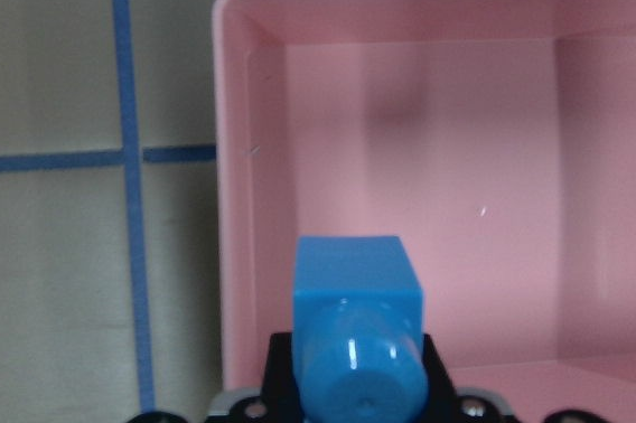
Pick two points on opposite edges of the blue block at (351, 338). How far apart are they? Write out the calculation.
Actual size ≈ 3.2 cm
Edge pixels: (292, 339), (422, 337)
Size in the image = √((422 - 292)² + (339 - 337)²) = 130 px
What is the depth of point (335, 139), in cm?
33.7
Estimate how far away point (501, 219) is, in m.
0.35
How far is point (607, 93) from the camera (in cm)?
35.2
